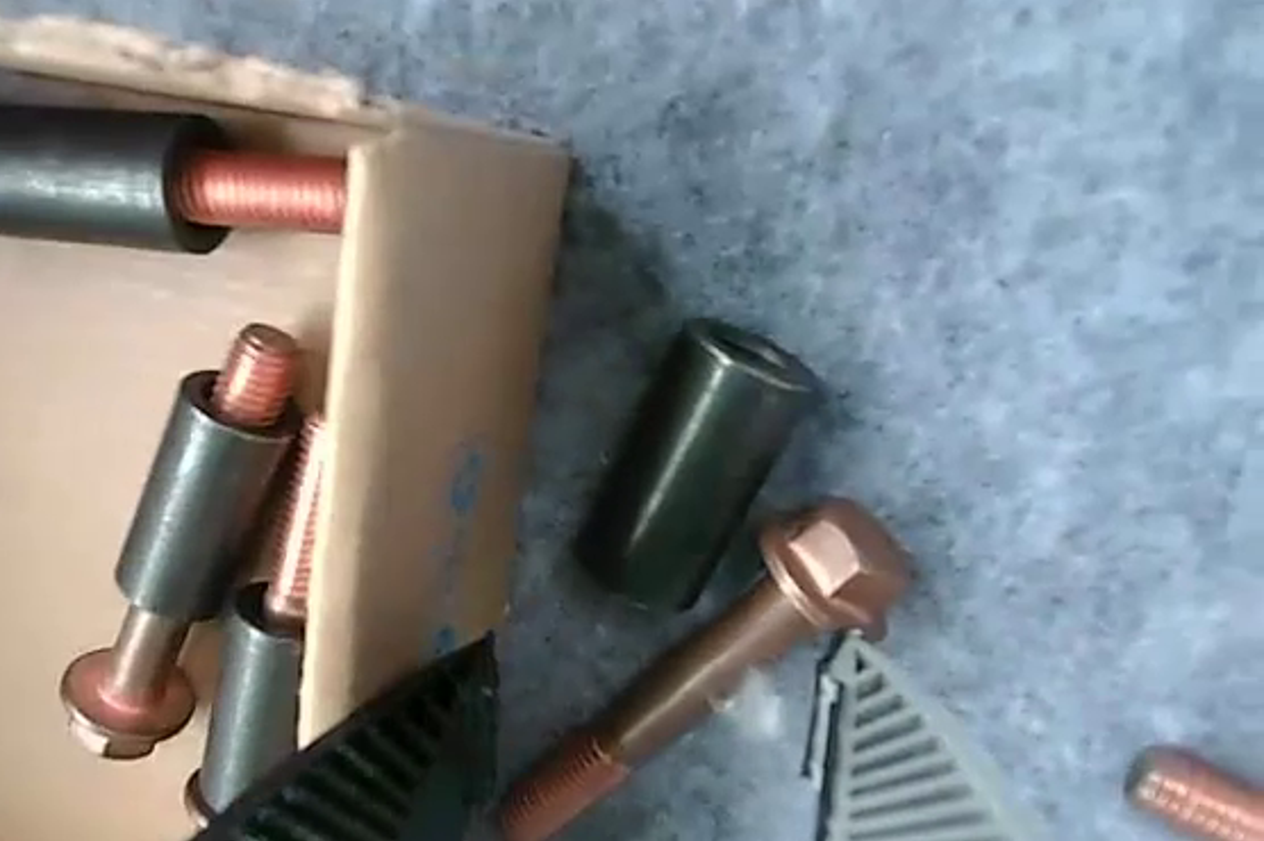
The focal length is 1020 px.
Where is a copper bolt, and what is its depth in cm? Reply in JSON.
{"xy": [685, 685], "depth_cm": 13.8}
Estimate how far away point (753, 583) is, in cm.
14.1
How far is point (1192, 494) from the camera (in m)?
0.120
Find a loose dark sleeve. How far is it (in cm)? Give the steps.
Location: (692, 458)
Opposite edges: (612, 591), (764, 337)
Span in pixels = √((764 - 612)² + (591 - 337)²) = 296 px
Actual span ≈ 3.7 cm
Distance from the camera = focal length × actual span / span in pixels = 1020 × 3.7 / 296 = 12.8 cm
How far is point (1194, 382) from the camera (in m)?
0.117
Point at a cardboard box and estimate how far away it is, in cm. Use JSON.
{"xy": [423, 423], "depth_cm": 10.2}
